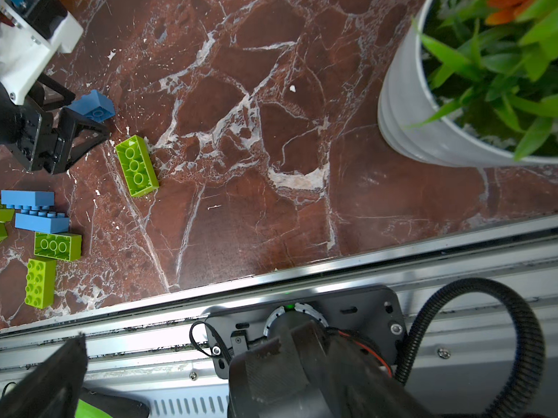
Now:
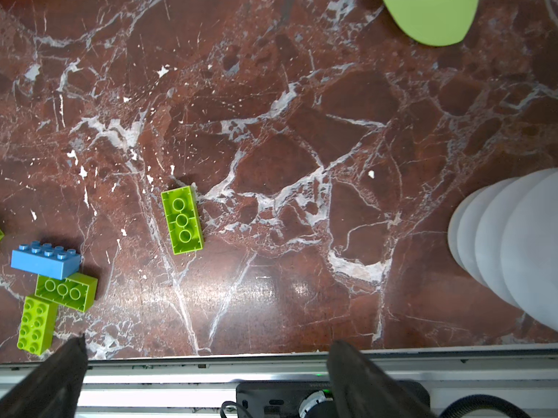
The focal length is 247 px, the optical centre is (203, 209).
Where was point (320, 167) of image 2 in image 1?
[246, 95]
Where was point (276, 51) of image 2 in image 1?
[193, 11]
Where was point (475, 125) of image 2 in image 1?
[381, 16]
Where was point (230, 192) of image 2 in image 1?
[175, 137]
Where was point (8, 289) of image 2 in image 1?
[19, 259]
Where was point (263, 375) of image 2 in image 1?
[228, 304]
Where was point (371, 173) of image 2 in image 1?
[292, 88]
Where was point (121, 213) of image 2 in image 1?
[94, 176]
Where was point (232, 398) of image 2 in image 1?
[205, 331]
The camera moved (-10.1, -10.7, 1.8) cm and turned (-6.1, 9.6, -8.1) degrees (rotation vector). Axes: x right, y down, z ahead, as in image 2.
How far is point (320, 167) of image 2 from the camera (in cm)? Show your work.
Match in image 1: (246, 95)
Lens distortion: small, but non-square pixels can throw off triangulation
Depth ≈ 25.8 cm
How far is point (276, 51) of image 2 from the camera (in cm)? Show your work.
Match in image 1: (193, 11)
Lens distortion: small, but non-square pixels can throw off triangulation
Depth ≈ 25.4 cm
